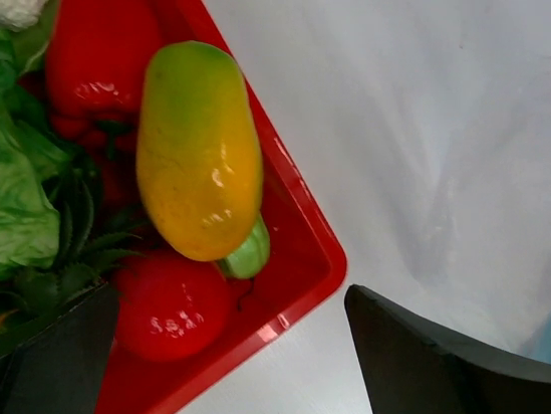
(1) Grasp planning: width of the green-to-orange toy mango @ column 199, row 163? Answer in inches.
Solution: It's about 2.4 in across.
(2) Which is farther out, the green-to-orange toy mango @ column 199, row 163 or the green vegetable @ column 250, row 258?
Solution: The green vegetable sits farther back.
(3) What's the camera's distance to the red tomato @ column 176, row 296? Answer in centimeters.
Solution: It's 22.1 cm away.
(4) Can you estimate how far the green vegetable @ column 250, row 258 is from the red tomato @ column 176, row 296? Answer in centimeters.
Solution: It's about 6.4 cm.
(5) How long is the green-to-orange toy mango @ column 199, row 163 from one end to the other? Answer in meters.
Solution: It's 0.107 m long.
